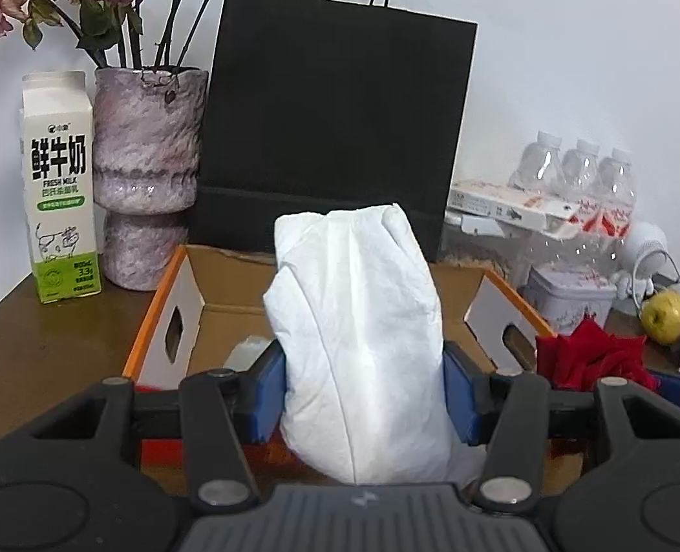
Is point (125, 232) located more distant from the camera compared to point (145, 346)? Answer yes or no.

Yes

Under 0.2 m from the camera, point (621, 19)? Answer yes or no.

No

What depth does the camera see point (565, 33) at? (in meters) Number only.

0.51

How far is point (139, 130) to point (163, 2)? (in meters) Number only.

0.19

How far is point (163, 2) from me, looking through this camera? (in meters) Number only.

0.48

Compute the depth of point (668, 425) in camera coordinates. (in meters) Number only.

0.07

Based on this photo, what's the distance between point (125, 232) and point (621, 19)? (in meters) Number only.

0.68

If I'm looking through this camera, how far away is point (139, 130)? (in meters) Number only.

0.42

